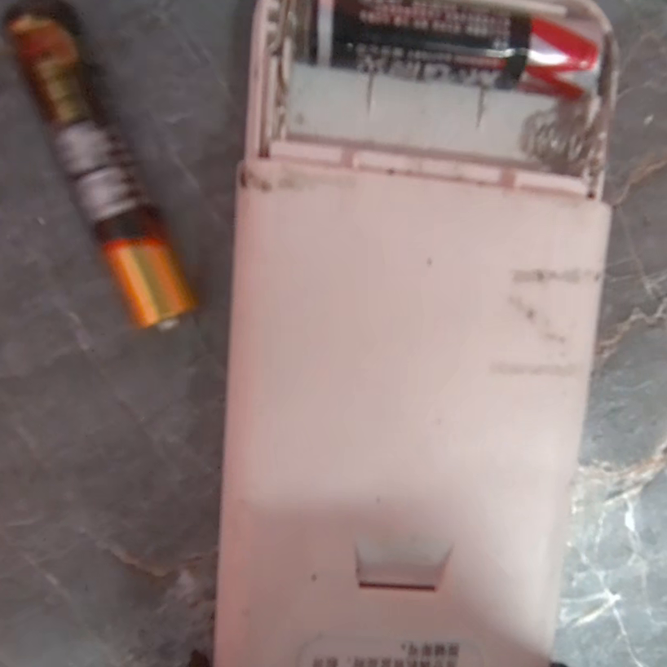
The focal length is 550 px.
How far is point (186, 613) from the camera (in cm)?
9.6
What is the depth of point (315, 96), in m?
0.08
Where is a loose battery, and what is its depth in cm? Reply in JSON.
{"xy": [99, 161], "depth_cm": 8.3}
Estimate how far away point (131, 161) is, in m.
0.09
